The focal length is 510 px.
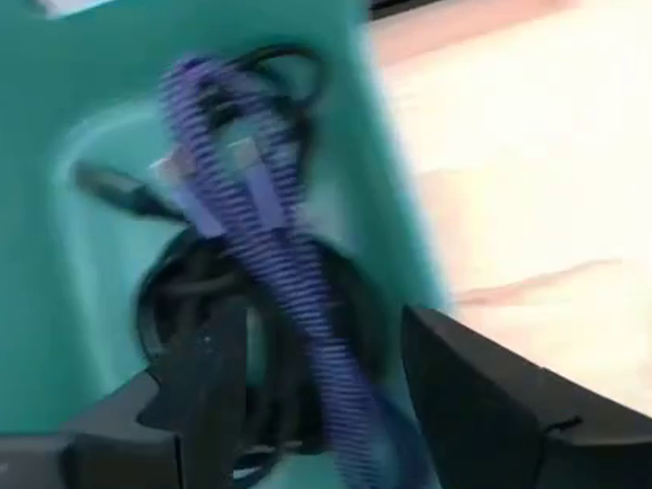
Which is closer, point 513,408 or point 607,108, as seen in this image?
point 513,408

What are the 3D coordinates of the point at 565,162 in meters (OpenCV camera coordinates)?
(0.084, -0.029, 0.189)

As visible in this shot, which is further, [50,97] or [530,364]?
[50,97]

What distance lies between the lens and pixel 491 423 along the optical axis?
0.072m

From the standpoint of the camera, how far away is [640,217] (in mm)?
186

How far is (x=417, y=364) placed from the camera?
0.097 meters

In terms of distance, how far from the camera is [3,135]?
165 millimetres

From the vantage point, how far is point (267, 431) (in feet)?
0.501

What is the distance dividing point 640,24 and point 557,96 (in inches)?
1.60

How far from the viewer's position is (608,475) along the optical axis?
0.051 metres

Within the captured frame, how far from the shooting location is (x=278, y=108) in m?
0.179

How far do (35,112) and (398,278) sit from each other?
0.140 m

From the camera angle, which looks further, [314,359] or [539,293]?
[539,293]

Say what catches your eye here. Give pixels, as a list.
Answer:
- blue-purple USB-C cable (256, 209)

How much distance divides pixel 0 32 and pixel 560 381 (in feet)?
0.553

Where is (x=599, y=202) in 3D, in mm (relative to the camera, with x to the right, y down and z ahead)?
(95, -15, 187)

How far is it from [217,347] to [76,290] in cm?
12.9

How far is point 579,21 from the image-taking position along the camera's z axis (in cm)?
19.6
